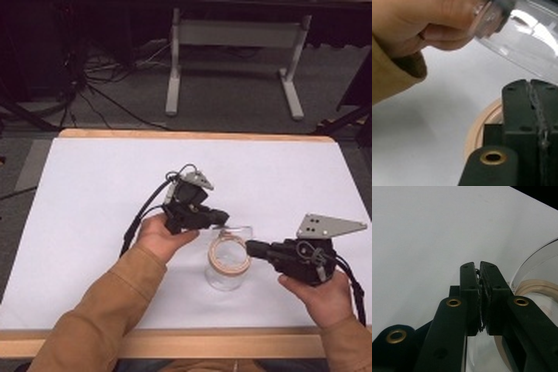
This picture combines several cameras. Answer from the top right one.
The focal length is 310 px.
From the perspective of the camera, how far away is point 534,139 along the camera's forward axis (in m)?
0.076

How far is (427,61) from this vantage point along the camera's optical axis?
0.374 m

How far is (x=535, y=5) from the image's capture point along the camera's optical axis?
137mm

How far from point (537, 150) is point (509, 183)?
1.8 centimetres

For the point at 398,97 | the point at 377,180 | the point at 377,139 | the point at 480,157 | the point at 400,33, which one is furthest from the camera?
the point at 398,97

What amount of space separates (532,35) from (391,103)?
9.04 inches

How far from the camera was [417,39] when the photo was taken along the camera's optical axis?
0.772 ft

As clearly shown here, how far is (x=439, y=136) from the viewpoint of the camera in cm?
29.1

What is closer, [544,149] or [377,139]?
[544,149]

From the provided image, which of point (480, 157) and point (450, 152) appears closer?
point (480, 157)

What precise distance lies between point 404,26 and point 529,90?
0.129m

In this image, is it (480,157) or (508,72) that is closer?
(480,157)

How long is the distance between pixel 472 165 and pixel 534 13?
3.55 inches

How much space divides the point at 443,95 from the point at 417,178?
0.301ft

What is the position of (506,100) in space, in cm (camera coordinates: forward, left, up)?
(9.4, -1.3, -0.2)

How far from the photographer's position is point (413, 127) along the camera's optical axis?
307 mm

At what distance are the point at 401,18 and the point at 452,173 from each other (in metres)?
0.130

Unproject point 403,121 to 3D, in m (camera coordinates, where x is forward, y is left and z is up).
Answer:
(0.315, 0.059, -0.028)

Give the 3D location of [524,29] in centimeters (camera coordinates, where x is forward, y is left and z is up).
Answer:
(13.9, -2.7, 2.9)

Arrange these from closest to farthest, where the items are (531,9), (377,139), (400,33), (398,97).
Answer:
(531,9) → (400,33) → (377,139) → (398,97)

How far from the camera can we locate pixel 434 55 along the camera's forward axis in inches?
14.88

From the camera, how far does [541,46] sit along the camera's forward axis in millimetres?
138

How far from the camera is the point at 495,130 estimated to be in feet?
0.301
